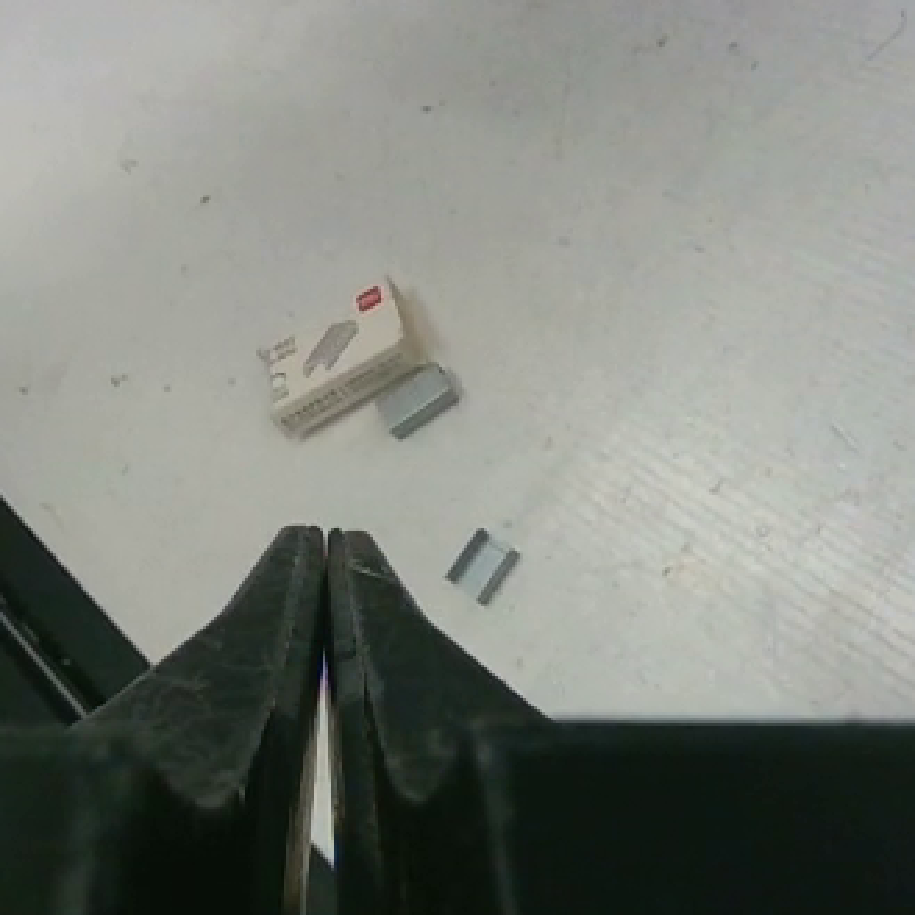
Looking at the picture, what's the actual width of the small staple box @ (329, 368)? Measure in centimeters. I'd say 2.8 cm.
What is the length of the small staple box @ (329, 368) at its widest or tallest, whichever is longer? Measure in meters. It comes to about 0.052 m.
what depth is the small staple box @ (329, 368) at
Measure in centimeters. Approximately 35.2 cm.
